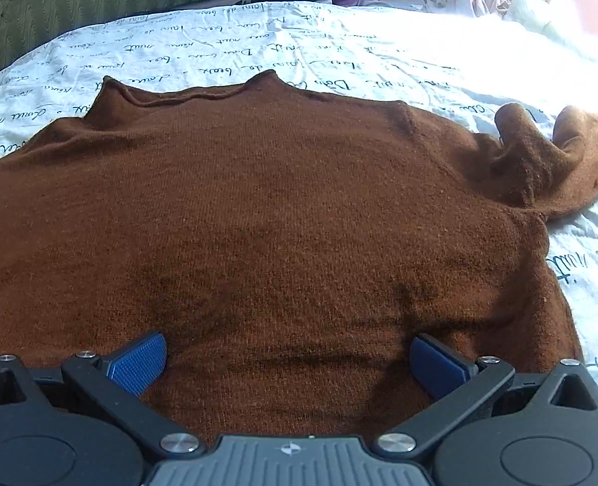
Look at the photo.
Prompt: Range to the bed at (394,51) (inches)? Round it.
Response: 18 in

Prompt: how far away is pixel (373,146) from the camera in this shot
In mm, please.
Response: 247 mm

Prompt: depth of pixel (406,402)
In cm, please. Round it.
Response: 12 cm

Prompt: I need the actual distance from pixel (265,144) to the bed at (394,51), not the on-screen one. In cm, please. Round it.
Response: 33 cm

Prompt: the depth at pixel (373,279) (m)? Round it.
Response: 0.16 m

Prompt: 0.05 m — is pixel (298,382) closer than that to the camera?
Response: nope

